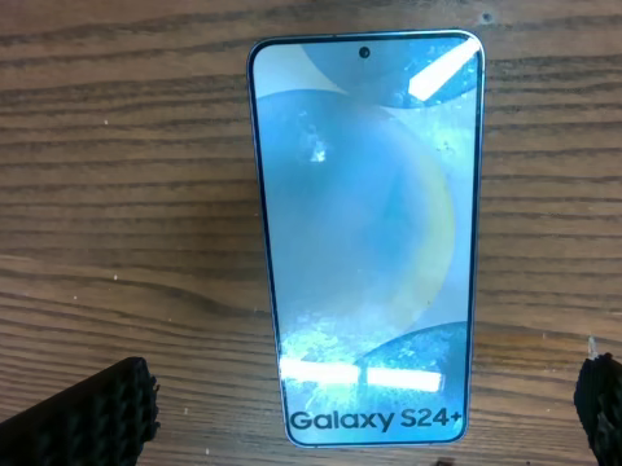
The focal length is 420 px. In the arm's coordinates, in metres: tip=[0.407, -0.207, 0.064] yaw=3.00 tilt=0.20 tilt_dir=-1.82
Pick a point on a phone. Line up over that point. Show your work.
Phone: pixel (367, 99)
Where the gripper would land: (352, 283)
Gap right in the picture ≈ 0.004 m
Gap up in the picture ≈ 0.064 m
Picture right, in the arm's axes = (cos(yaw), sin(yaw)) = (cos(3.00), sin(3.00)) = (-0.990, 0.141)
Picture up, in the arm's axes = (-sin(yaw), cos(yaw)) = (-0.141, -0.990)
Move = gap right · picture right + gap up · picture up = 0.004 · (-0.990, 0.141) + 0.064 · (-0.141, -0.990) = (-0.013, -0.063) m
Target = tip + move = (0.407, -0.207) + (-0.013, -0.063) = (0.394, -0.270) m
Distance to move = √((-0.013)² + (-0.063)²) = 0.064 m
Lined up to begin with (within 0.02 m)? 0.064 ≥ 0.02, so no
